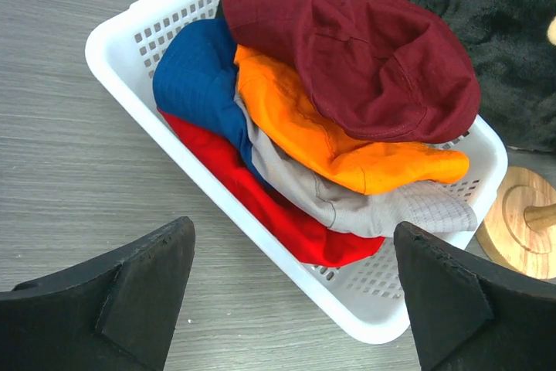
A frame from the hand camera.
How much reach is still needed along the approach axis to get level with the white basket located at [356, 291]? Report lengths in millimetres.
49 millimetres
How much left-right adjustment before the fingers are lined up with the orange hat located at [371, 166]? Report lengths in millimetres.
65 millimetres to the right
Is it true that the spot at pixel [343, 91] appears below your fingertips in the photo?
no
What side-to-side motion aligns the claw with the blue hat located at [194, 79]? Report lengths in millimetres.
85 millimetres to the left
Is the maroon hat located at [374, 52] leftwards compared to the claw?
no
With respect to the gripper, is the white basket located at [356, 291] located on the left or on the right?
right
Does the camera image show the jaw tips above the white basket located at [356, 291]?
yes
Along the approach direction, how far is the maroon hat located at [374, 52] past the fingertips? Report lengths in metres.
0.214 metres
